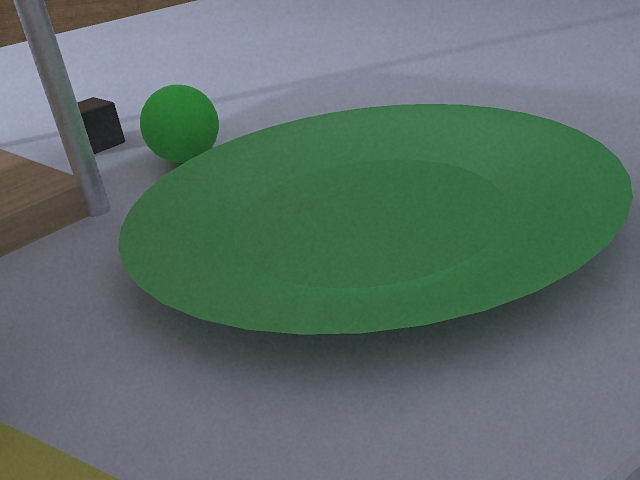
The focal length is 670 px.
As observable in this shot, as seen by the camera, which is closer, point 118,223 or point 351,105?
point 118,223

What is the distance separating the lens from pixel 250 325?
183mm

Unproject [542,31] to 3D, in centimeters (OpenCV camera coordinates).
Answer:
(16.2, -15.2, 48.5)

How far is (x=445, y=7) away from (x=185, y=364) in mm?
506

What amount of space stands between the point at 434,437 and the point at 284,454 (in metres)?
0.037

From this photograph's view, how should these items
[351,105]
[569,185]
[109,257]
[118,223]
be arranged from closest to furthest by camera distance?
1. [569,185]
2. [109,257]
3. [118,223]
4. [351,105]

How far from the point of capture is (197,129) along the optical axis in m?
0.328

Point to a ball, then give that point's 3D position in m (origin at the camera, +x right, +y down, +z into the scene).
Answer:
(179,123), at (-0.068, -0.057, 0.324)

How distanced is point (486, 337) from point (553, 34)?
352 mm

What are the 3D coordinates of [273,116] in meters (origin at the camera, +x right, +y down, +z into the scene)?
(-0.028, -0.074, 0.398)

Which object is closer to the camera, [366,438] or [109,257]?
[366,438]

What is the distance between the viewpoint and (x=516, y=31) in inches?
19.50

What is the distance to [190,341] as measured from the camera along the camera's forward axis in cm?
20.9

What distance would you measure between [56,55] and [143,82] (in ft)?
0.832

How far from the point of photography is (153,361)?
202mm

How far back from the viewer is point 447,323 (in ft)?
0.651

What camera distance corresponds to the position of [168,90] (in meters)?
0.329

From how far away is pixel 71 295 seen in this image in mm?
244
